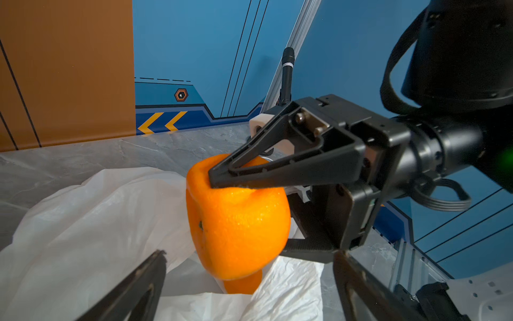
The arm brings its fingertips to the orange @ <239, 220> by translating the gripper 0 centimetres left, 2 centimetres up and 1 centimetre forward.
